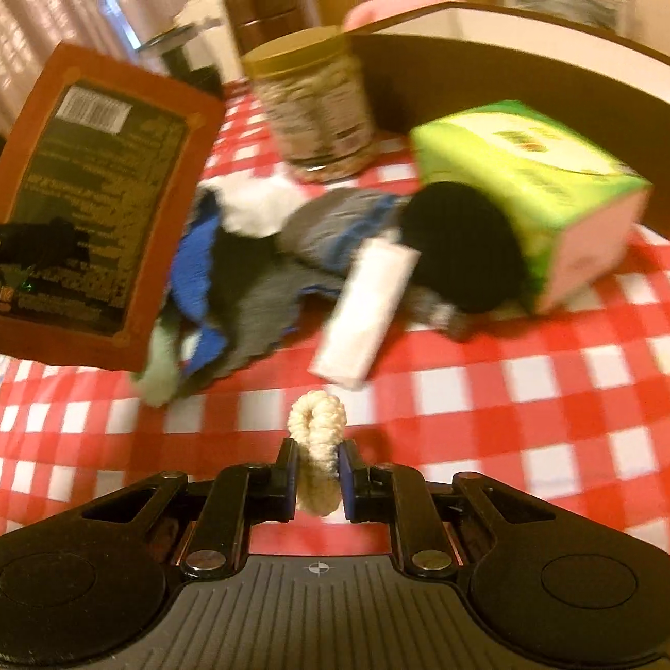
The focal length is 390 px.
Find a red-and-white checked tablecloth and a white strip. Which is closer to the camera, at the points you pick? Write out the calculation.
Red-and-white checked tablecloth: pixel (551, 412), depth ≈ 18.4 cm
White strip: pixel (363, 314), depth ≈ 22.2 cm
Depths: 18.4 < 22.2
Closer to the camera: red-and-white checked tablecloth
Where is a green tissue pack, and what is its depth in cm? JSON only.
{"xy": [524, 165], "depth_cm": 17.0}
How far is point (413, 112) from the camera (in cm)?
32.0
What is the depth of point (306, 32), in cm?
26.1
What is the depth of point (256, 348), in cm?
25.0
